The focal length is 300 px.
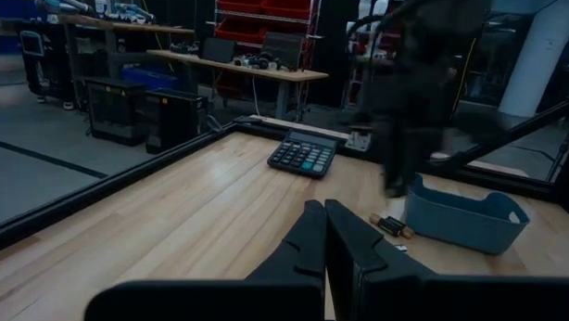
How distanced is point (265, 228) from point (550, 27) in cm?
497.7

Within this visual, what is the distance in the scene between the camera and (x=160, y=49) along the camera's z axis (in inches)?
135.99

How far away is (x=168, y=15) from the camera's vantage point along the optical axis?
3.949 m

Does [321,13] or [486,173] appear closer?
[486,173]

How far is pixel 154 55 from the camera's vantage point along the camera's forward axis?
10.833ft

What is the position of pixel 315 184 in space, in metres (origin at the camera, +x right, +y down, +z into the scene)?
(0.057, 0.043, 0.549)

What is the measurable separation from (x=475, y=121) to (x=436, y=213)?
0.164 m

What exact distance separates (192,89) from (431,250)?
11.197 feet

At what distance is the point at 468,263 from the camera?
0.384 meters

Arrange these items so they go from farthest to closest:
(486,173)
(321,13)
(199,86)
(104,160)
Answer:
(199,86)
(321,13)
(104,160)
(486,173)

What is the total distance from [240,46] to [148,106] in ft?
4.098

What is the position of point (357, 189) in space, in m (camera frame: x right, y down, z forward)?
(0.133, 0.054, 0.547)

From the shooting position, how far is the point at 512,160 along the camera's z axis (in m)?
3.224

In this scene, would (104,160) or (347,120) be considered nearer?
(347,120)

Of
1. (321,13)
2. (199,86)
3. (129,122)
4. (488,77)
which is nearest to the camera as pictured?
(129,122)

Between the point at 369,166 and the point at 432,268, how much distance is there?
0.311m

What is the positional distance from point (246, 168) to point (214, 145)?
0.436 ft

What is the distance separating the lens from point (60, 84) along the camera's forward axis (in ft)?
11.661

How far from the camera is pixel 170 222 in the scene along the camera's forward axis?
0.399m

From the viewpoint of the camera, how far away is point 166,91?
2595 millimetres

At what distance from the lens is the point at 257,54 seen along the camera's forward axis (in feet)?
10.629

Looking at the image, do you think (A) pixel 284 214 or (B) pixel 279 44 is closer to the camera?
(A) pixel 284 214

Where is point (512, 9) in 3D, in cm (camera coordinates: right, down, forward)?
(294.3, -194.9, 379.5)
